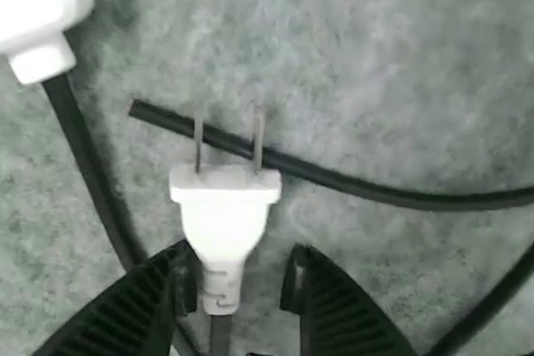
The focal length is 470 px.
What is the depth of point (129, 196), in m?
0.115
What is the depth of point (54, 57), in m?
0.091
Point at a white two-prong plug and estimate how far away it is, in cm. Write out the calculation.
Position in the image: (224, 200)
Edge pixels: (182, 225), (280, 196)
Span in the image = sqrt((280 - 182)^2 + (225 - 196)^2) = 102 px
Actual span: about 2.3 cm
Distance = focal length * actual span / span in the image = 470 * 2.3 / 102 = 10.6 cm
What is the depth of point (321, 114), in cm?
10.8
